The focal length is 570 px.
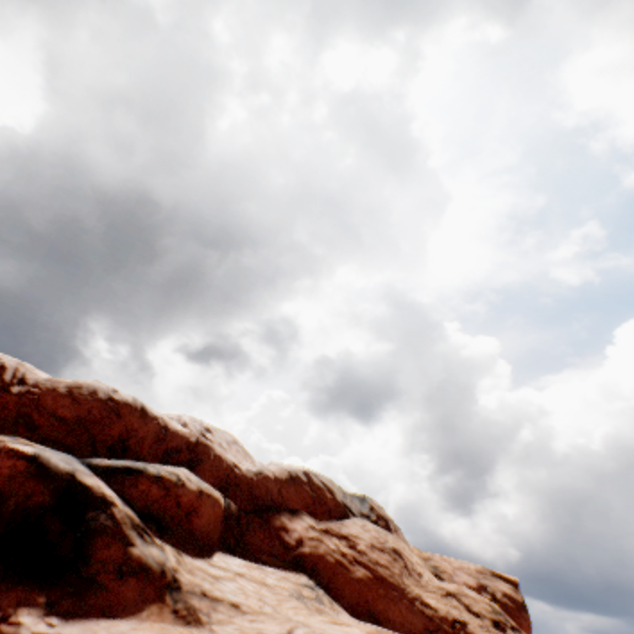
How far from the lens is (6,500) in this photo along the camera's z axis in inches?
778

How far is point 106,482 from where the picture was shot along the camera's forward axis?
23.0 meters

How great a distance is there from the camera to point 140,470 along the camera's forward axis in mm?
24214

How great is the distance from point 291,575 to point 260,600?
5191 mm

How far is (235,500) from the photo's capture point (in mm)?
29695

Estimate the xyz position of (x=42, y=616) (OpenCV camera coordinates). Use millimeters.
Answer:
(-8257, 9036, 16378)

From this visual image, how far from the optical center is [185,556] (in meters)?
22.2

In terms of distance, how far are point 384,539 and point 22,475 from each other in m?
20.8

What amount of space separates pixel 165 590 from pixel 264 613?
3644 mm

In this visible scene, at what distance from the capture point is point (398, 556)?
31891mm

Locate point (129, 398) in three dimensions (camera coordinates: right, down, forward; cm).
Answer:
(-963, 428, 2852)

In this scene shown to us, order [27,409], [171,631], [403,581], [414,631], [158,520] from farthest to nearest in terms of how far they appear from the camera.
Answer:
[403,581] > [414,631] > [27,409] > [158,520] > [171,631]

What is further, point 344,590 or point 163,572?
point 344,590

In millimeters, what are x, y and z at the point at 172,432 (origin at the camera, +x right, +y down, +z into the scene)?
(-7554, 6108, 29051)

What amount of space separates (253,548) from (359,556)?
20.1 ft

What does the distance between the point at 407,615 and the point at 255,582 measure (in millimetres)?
9508

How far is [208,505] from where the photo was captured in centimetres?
2593

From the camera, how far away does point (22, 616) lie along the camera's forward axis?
16131 mm

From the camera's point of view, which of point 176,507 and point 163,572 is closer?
point 163,572

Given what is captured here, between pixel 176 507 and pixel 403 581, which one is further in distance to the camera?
pixel 403 581

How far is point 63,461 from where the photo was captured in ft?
70.8

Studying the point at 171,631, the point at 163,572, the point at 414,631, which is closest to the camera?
the point at 171,631

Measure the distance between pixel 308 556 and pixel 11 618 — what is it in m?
15.5
